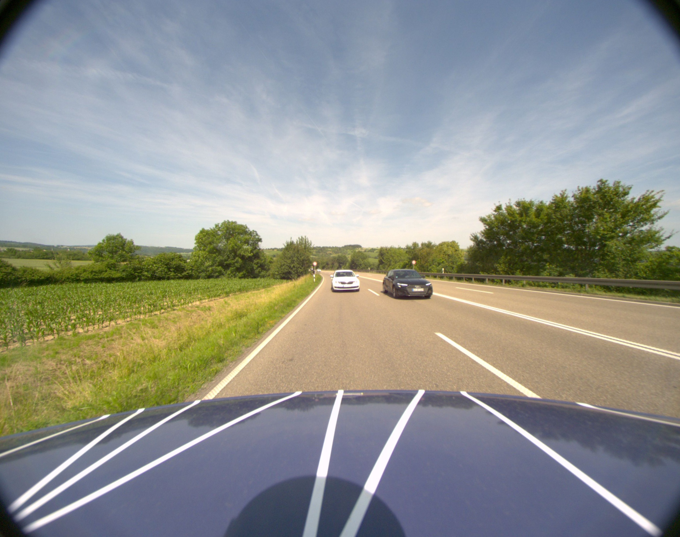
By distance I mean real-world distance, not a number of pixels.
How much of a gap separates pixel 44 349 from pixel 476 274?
2892 centimetres

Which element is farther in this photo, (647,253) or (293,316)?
(647,253)

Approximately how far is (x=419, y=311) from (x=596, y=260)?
1595 centimetres

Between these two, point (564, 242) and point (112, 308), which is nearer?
point (112, 308)

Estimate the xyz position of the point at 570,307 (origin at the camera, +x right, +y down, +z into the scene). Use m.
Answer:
(8.81, 1.39, 9.18)

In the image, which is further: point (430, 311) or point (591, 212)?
point (591, 212)

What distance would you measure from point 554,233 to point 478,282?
7.54 m

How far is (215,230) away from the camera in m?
43.5

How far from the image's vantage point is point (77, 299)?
1497cm

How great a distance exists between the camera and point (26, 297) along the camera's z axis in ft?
50.1

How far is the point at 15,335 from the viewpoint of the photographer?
7.89 meters

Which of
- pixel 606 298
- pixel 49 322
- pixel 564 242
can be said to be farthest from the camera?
pixel 564 242

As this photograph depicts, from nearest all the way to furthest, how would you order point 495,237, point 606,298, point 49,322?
point 49,322 < point 606,298 < point 495,237

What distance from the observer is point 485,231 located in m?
22.6

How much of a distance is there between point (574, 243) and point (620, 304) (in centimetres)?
825

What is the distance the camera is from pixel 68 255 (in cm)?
3604

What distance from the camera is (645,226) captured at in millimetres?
14482

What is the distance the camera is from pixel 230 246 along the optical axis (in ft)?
146

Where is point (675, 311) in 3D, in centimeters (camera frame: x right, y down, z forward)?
(1152, 138, 824)

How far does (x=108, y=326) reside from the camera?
1034 centimetres

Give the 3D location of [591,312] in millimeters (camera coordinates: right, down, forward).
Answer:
(8528, 1419, 8141)

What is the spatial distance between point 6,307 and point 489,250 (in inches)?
1373

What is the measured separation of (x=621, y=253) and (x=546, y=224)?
5.18 meters
